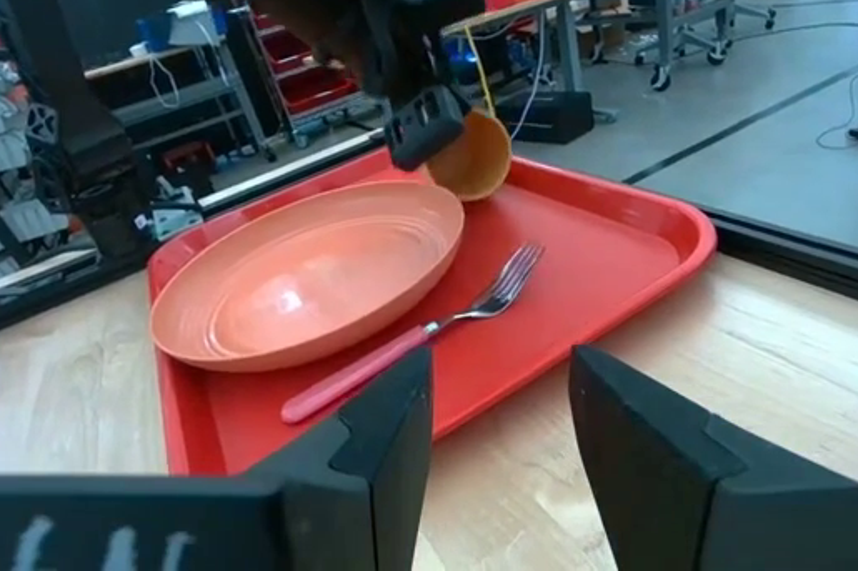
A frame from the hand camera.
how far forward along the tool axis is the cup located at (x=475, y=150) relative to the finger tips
Approximately 39 cm.
